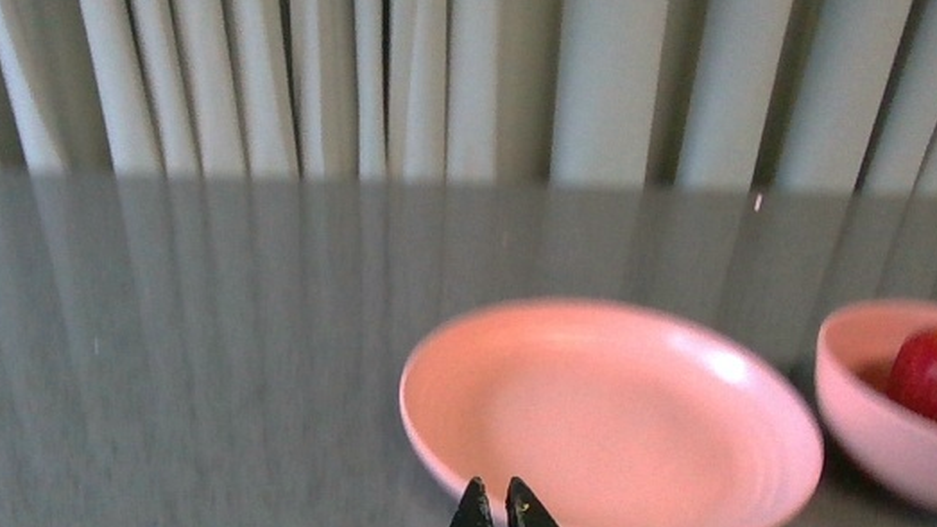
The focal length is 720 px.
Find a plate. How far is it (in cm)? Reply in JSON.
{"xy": [613, 420], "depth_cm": 36.7}
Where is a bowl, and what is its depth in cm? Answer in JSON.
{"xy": [905, 434], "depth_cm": 28.5}
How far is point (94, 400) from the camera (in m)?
0.381
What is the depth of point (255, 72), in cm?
66.6
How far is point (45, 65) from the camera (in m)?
0.682
